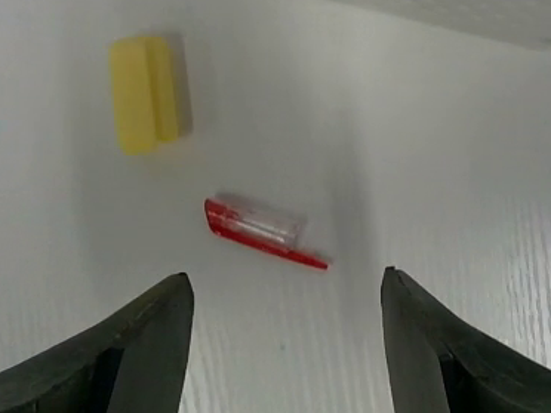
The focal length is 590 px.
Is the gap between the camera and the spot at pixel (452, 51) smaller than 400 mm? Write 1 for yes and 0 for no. 1
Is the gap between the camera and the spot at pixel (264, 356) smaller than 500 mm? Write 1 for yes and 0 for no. 1
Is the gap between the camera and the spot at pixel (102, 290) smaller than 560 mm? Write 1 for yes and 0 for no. 1
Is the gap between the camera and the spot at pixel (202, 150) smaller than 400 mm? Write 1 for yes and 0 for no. 1
